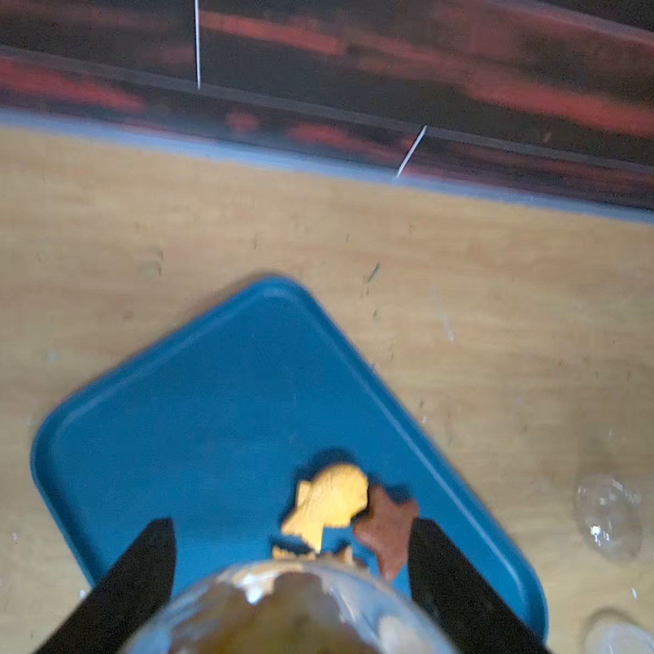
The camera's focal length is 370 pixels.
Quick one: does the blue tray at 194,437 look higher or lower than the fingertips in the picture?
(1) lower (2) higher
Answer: 2
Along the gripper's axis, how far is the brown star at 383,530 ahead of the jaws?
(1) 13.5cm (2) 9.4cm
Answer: 2
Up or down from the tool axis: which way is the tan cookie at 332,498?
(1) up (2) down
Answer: 2
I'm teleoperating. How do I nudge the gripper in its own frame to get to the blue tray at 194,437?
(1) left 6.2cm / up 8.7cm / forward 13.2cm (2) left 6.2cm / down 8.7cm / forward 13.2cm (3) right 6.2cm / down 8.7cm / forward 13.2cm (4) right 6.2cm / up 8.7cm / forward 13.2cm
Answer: 2
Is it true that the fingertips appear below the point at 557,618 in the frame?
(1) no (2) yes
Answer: 1
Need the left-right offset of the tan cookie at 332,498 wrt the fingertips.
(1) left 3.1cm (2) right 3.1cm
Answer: 2
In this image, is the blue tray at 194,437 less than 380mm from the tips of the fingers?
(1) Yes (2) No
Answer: 1
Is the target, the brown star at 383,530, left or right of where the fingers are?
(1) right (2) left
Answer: 1
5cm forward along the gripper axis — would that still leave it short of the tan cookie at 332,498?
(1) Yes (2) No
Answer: 1
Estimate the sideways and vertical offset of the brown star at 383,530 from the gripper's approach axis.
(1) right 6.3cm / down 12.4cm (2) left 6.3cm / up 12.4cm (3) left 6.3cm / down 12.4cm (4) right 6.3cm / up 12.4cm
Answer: 1
